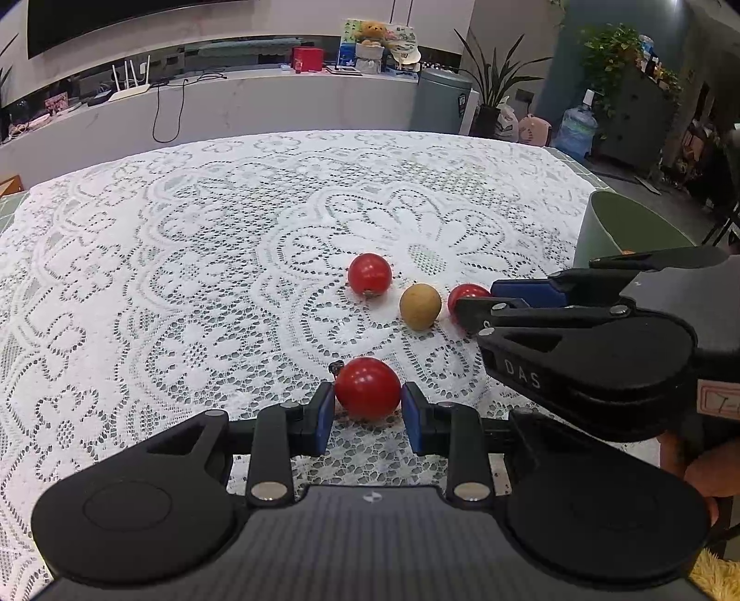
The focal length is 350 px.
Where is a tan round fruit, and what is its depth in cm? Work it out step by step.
Location: (420, 301)
Endpoints: (408, 325), (431, 287)
Apparent size = √((431 - 408)² + (325 - 287)²) = 44 px
True size ≈ 2.7 cm
Distance = focal length · true size / apparent size = 350 · 2.7 / 44 = 21.5 cm
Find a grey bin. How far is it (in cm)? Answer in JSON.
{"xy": [443, 92], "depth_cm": 132.4}
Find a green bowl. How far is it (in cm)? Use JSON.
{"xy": [618, 224], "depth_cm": 27.0}
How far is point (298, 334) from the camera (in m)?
0.200
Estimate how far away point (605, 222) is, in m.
0.265
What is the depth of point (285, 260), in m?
0.243
